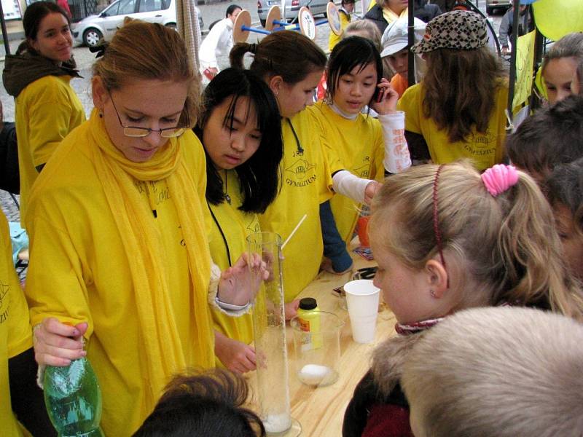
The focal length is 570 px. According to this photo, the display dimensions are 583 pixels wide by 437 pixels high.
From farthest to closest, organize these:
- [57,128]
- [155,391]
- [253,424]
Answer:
1. [57,128]
2. [155,391]
3. [253,424]

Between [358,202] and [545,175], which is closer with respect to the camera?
[545,175]

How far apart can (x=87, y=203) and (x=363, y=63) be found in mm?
1380

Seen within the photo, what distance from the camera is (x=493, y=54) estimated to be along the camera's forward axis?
261 centimetres

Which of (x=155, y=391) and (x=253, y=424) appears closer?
(x=253, y=424)

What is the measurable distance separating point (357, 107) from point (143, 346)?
143cm

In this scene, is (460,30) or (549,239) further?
(460,30)

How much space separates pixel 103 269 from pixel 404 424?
0.81m

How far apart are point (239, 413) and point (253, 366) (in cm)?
73

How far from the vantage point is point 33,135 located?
3123mm

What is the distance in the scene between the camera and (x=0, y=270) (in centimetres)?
134

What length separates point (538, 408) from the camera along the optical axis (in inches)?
20.0

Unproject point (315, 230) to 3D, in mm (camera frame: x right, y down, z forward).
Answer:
(98, 48, 2291)

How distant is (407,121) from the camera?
2725 millimetres

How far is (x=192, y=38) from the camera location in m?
2.31

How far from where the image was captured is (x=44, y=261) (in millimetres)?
1291

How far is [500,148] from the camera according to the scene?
2613 millimetres

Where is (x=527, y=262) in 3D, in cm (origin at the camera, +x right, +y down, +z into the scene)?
(39, 7, 95)

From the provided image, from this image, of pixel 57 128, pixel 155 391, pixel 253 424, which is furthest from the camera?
pixel 57 128

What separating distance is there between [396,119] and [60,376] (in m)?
1.67

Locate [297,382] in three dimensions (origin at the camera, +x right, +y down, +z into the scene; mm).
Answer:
(16, 424, 1481)

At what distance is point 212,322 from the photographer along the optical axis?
5.49ft

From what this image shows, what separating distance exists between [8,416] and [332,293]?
1.06m
